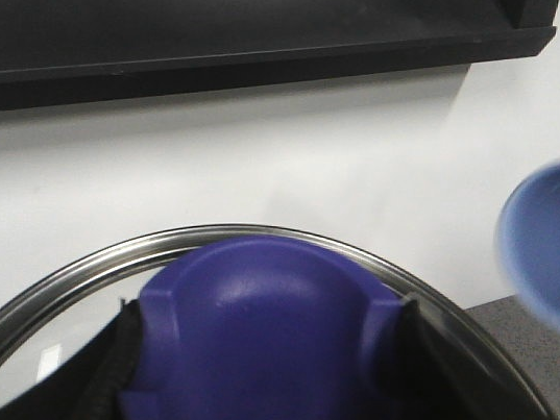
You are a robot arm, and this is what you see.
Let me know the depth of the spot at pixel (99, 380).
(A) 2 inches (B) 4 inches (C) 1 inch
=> (B) 4 inches
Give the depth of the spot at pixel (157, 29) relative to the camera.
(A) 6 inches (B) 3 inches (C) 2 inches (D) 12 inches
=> (D) 12 inches
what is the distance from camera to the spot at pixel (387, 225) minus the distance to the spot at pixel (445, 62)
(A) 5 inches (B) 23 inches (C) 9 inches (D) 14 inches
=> (A) 5 inches
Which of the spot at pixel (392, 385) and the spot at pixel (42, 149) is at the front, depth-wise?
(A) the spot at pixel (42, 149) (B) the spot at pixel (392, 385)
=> (B) the spot at pixel (392, 385)
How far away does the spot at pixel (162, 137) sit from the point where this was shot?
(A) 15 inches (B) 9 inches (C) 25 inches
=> (A) 15 inches
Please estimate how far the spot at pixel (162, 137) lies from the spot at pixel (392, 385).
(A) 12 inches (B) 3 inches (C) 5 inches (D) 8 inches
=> (A) 12 inches
